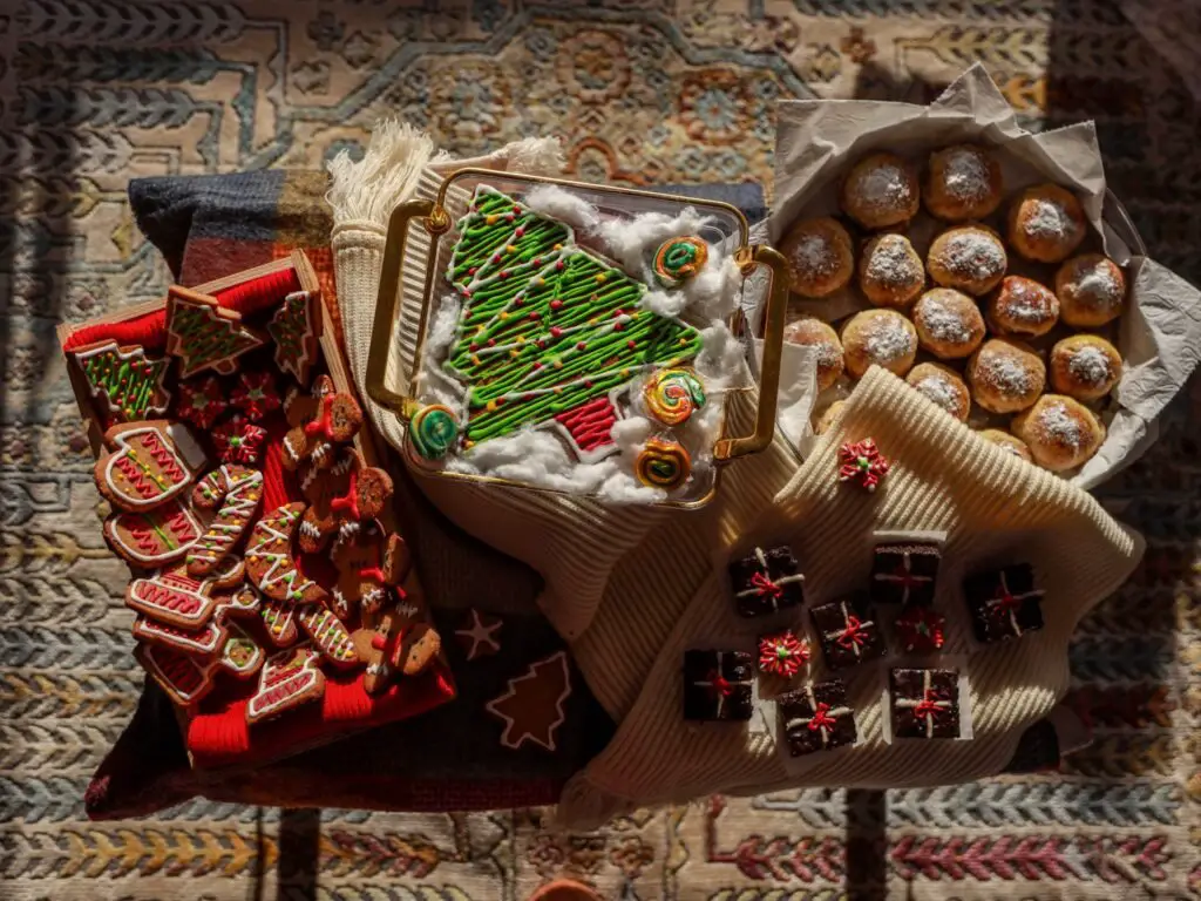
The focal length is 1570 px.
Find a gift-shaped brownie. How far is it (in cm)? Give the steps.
Position in the image: (1004, 602)
Edges: (971, 616), (1038, 589)
Apparent span = √((1038 - 971)² + (616 - 589)²) = 72 px
Actual span ≈ 4.7 cm
Distance from the camera = focal length · actual span / apparent span = 1570 · 4.7 / 72 = 102.5 cm
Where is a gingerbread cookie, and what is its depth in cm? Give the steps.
Position in the image: (147, 463)
Edges: (96, 485), (198, 445)
Apparent span = √((198 - 96)² + (485 - 445)²) = 110 px
Actual span ≈ 6.8 cm
Distance from the camera = focal length · actual span / apparent span = 1570 · 6.8 / 110 = 97.1 cm
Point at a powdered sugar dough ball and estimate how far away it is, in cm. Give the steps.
Position in the image: (1059, 433)
Edges: (1013, 419), (1100, 444)
Apparent span = √((1100 - 1013)² + (444 - 419)²) = 91 px
Actual span ≈ 6.3 cm
Distance from the camera = focal length · actual span / apparent span = 1570 · 6.3 / 91 = 108.7 cm
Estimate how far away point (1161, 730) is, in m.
1.38
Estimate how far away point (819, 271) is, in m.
1.10
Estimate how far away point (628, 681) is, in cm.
102.8
